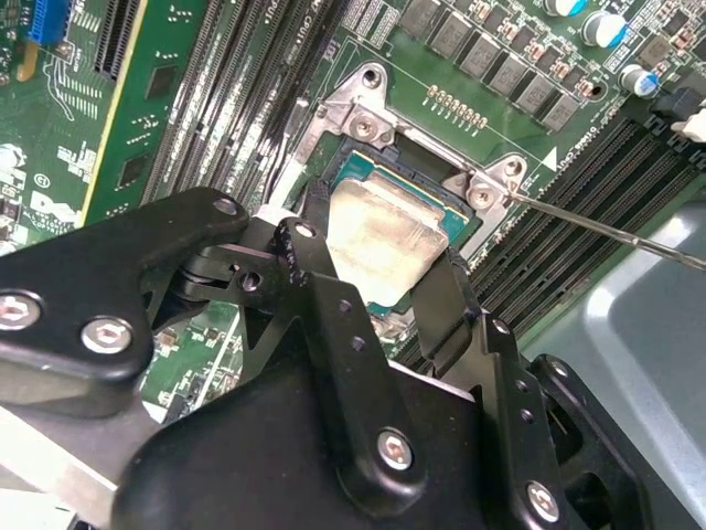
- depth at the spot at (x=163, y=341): 196 mm
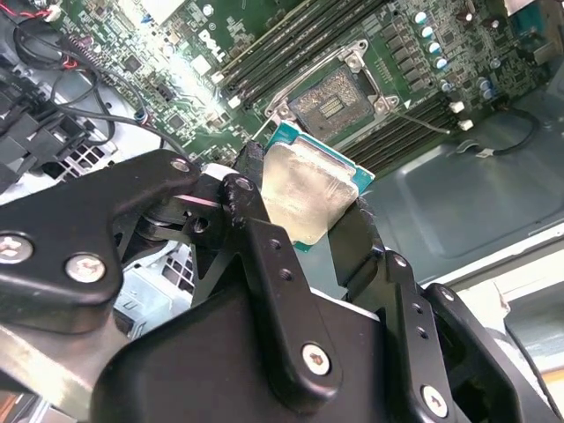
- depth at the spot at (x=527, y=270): 212 mm
